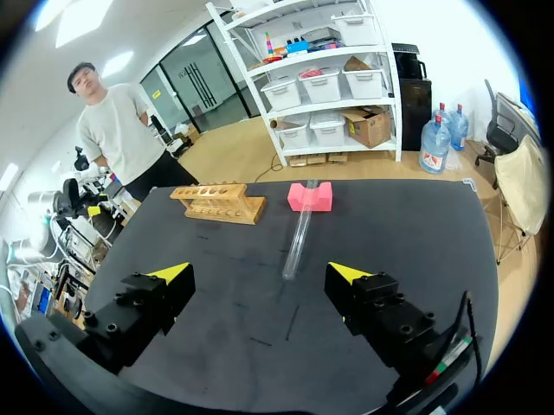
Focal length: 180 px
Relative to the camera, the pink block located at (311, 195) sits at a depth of 13.6 inches.
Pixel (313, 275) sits 10.3 inches from the camera.
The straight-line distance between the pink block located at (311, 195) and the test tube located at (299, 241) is 3.8 inches.
